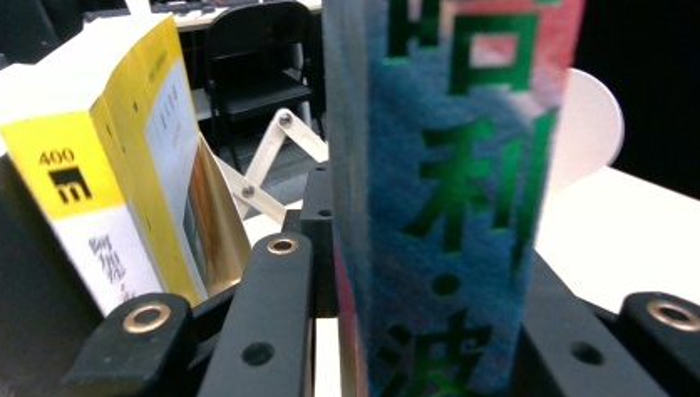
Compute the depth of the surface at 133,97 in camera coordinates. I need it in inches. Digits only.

3.8

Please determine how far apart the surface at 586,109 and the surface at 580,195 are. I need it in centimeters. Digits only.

22.1

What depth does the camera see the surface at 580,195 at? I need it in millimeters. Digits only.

415

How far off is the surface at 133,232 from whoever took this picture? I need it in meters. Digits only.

0.080

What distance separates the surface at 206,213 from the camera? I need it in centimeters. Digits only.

19.9

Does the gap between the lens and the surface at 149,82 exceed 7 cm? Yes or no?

yes

